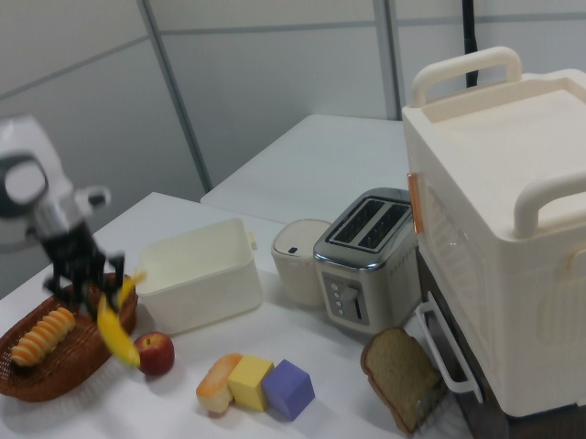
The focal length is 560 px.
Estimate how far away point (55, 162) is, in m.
0.826
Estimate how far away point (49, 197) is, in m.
0.817
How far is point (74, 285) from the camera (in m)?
0.898
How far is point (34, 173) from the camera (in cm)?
76.7
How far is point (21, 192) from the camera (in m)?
0.743
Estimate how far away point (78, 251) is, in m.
0.860
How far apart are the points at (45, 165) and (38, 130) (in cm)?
5.3
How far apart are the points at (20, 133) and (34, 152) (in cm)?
3.1
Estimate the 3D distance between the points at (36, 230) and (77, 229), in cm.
5.8
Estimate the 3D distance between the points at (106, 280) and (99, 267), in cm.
3.1
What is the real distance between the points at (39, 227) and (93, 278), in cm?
12.3
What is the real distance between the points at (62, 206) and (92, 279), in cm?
13.6
